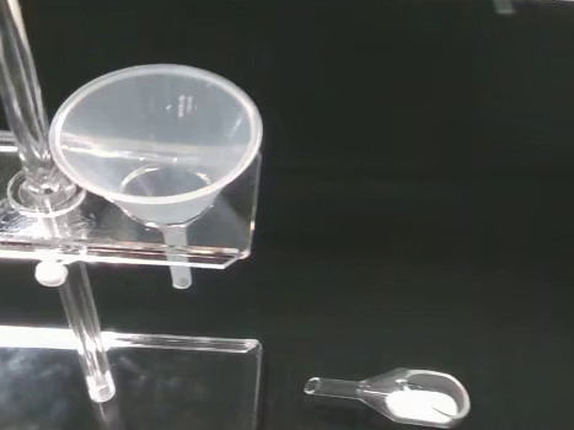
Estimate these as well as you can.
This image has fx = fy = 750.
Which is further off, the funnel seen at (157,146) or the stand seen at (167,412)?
the stand

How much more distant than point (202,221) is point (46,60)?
41.9 cm

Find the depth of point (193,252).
33.6 cm

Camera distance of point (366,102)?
73.3 cm

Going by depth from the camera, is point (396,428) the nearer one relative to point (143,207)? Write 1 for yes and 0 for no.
0

